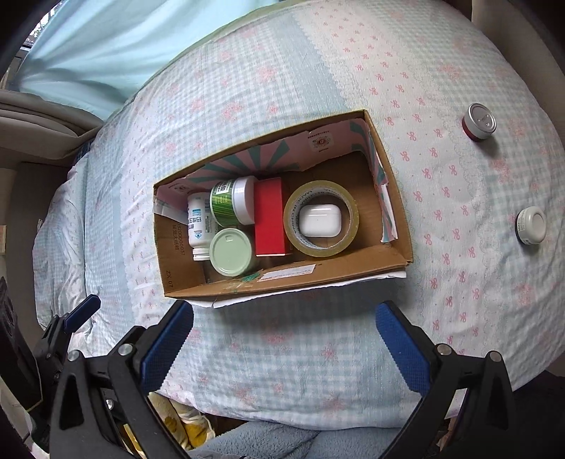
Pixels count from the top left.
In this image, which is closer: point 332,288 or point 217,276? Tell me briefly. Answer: Between point 332,288 and point 217,276, the lens is nearest to point 332,288.
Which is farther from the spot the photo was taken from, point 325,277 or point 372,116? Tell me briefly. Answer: Comparing point 372,116 and point 325,277, the more distant object is point 372,116.
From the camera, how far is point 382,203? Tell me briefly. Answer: Point 382,203 sits 234 mm from the camera.
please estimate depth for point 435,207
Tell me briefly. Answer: Point 435,207 is at a depth of 240 mm.
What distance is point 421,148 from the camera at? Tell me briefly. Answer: Point 421,148 appears at a camera distance of 244 mm.
